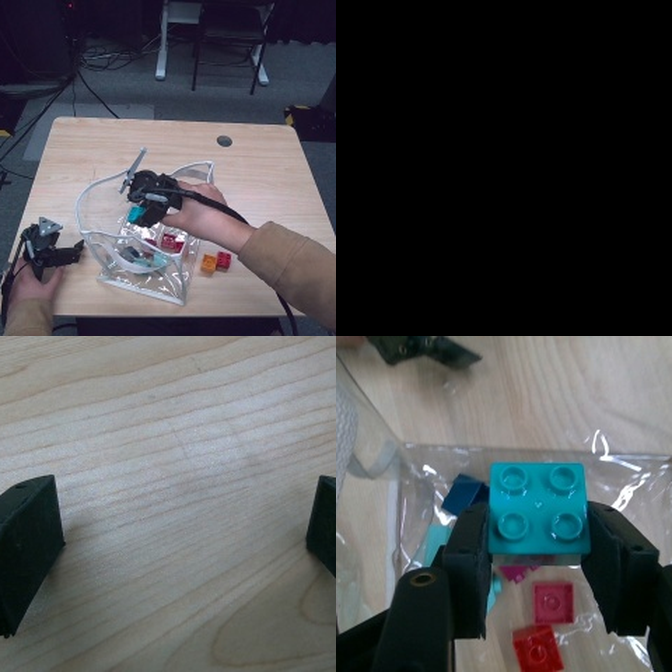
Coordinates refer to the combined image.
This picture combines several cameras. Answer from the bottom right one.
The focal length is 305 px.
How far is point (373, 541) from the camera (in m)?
0.24
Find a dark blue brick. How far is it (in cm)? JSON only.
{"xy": [462, 490], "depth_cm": 22.7}
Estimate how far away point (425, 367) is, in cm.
25.6
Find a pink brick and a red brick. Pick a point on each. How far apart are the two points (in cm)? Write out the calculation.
Pink brick: pixel (553, 602), depth ≈ 23.7 cm
Red brick: pixel (537, 649), depth ≈ 22.5 cm
Gap in the image plane ≈ 3.4 cm
Depth gap = 23.7 - 22.5 = 1.2 cm
Straight-line distance = sqrt(gap in the image plane^2 + depth gap^2) = sqrt(3.4^2 + 1.2^2) = 3.6 cm
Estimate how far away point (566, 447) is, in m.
0.26
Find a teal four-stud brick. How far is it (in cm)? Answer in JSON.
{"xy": [538, 510], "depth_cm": 10.3}
